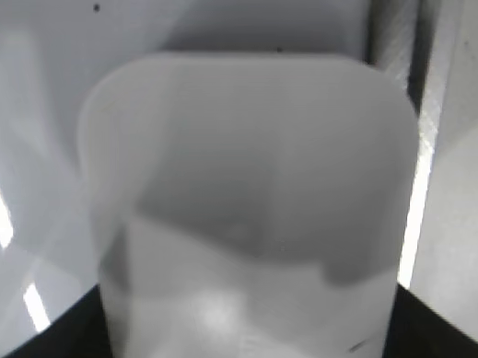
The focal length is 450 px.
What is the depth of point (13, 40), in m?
0.101
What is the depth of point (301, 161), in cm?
8.4
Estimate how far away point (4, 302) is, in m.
0.143
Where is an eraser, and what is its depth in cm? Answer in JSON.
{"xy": [249, 230], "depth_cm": 8.8}
